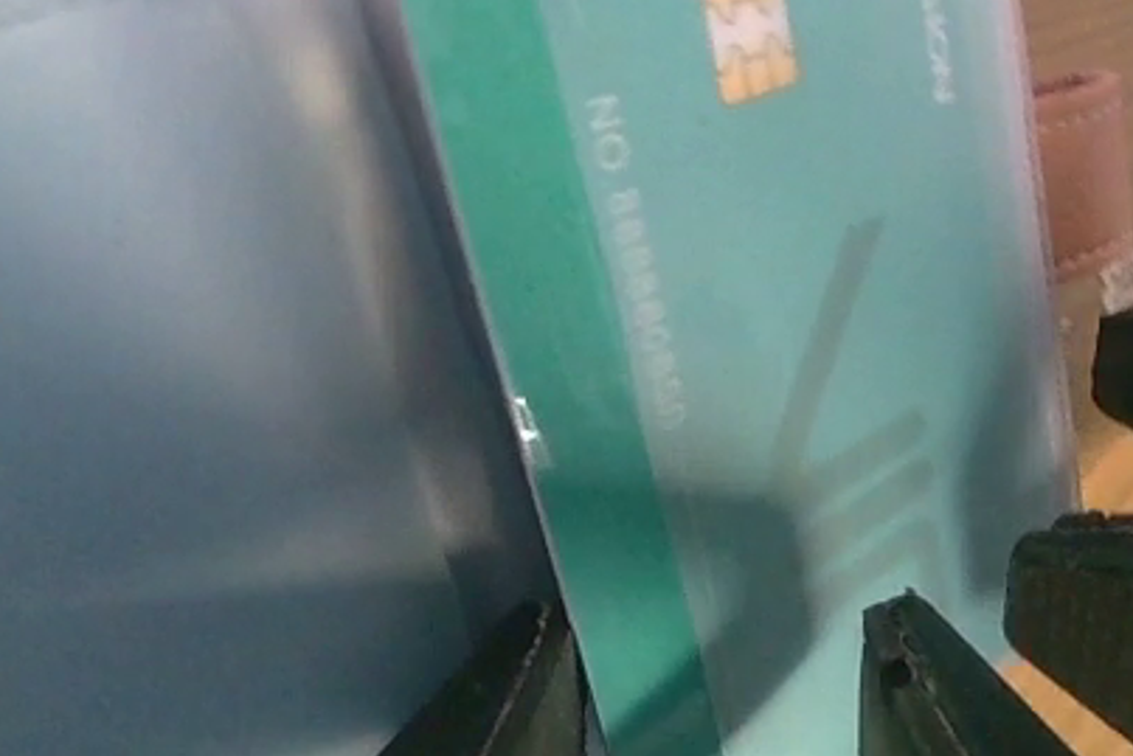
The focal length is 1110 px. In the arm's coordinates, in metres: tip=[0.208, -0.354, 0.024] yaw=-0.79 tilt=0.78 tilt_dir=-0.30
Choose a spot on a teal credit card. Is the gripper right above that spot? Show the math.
Teal credit card: pixel (726, 119)
Where the gripper would land: (716, 665)
Error right in the image ≈ -0.001 m
Error up in the image ≈ 0.047 m
Image right, in the arm's axes = (cos(yaw), sin(yaw)) = (cos(-0.79), sin(-0.79)) = (0.704, -0.710)
Image up, in the arm's axes = (-sin(yaw), cos(yaw)) = (0.710, 0.704)
Move = error right · image right + error up · image up = -0.001 · (0.704, -0.710) + 0.047 · (0.710, 0.704) = (0.033, 0.034) m
New position = tip + move = (0.208, -0.354) + (0.033, 0.034) = (0.241, -0.320) m
Length of the move = √(0.033² + 0.034²) = 0.047 m
Lined up (within 0.02 m)? 0.047 ≥ 0.02, so no
